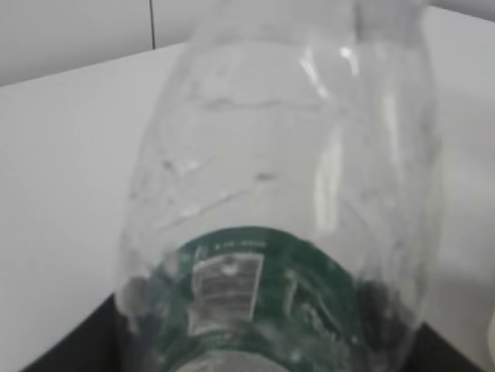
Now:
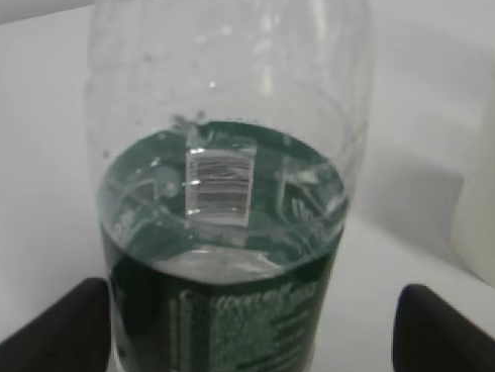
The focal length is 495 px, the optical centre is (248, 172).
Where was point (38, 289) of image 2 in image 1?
out of view
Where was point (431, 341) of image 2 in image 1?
on the gripper
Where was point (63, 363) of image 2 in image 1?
on the gripper
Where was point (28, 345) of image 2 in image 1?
on the gripper
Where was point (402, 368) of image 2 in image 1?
on the gripper
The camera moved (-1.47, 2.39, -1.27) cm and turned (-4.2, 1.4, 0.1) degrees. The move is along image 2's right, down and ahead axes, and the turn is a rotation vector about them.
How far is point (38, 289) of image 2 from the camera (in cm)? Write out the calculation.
Match in image 1: out of view, so can't triangulate
Depth ~ 18.3 cm
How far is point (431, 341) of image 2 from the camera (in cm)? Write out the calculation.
Match in image 1: it moves with the camera, so can't triangulate
Depth ~ 9.9 cm
